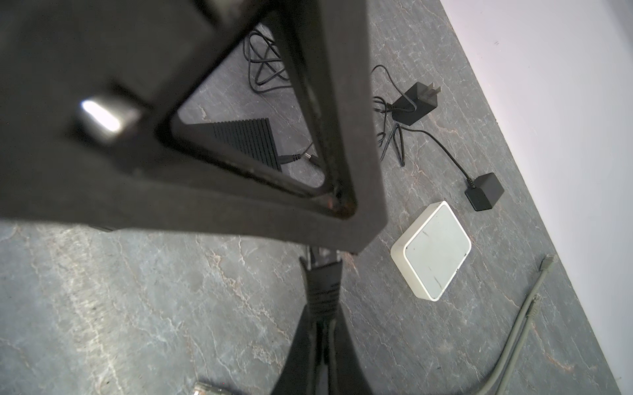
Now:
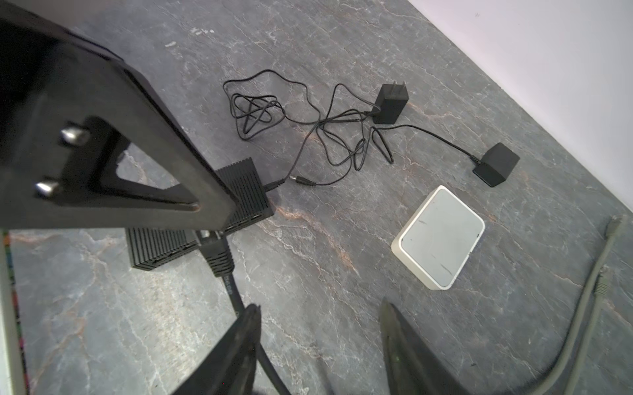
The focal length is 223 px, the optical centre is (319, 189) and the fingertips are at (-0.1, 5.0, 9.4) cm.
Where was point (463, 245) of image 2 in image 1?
[453, 262]
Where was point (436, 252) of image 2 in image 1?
[432, 265]
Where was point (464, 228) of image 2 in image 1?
[456, 246]
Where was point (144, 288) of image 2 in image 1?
[99, 254]
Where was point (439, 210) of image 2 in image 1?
[440, 224]
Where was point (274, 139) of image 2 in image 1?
[290, 103]
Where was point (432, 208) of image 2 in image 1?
[434, 221]
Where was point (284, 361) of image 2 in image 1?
[273, 358]
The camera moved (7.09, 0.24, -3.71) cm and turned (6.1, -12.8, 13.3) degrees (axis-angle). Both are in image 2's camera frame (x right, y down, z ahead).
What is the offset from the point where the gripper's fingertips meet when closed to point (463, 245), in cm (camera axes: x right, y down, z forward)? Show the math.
Same point in image 1: (453, 262)
Lens distortion: small
Corrected for the turn = (453, 262) rotated by (-6.1, 12.8, -13.3) degrees = (561, 259)
Disparity in x = 561 - 463 = 98 px
Pixels from centre = 561 - 319 = 242 px
Depth = (focal length * move right - pixels from centre * move ahead) / disparity = (223 * 7.09 - 242 * (-3.71)) / 98 = (1581.07 - (-897.82)) / 98 = 2478.89 / 98 = 25.3 cm
Right of the camera: about 16.3 cm
Down from the camera: about 5.9 cm
Offset = (right, down, depth) - fingertips = (16.3, 5.9, 25.3) - (-0.1, 5.0, 9.4) = (16.4, 0.9, 15.9) cm
Is that point where the fingertips would close? no
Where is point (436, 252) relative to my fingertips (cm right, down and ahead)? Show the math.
Same point in image 1: (432, 265)
Lens distortion: small
Corrected for the turn = (432, 265) rotated by (-6.1, 12.8, -13.3) degrees = (533, 267)
Disparity in x = 533 - 436 = 97 px
Pixels from centre = 533 - 319 = 214 px
Depth = (focal length * move right - pixels from centre * move ahead) / disparity = (223 * 7.09 - 214 * (-3.71)) / 97 = (1581.07 - (-793.94)) / 97 = 2375.01 / 97 = 24.5 cm
Right of the camera: about 12.9 cm
Down from the camera: about 6.4 cm
Offset = (right, down, depth) - fingertips = (12.9, 6.4, 24.5) - (-0.1, 5.0, 9.4) = (13.0, 1.4, 15.1) cm
Is that point where the fingertips would close? no
